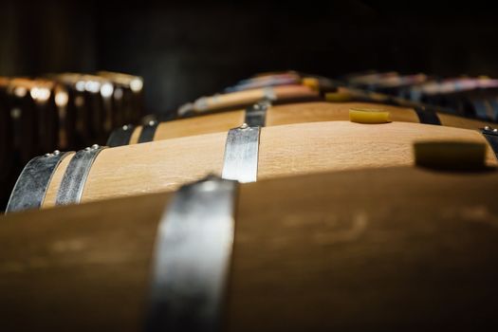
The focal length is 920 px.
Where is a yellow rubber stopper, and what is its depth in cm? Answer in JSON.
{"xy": [450, 155], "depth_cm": 89.5}
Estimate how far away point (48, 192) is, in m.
1.20
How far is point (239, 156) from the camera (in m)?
1.22
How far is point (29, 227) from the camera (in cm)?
87.6
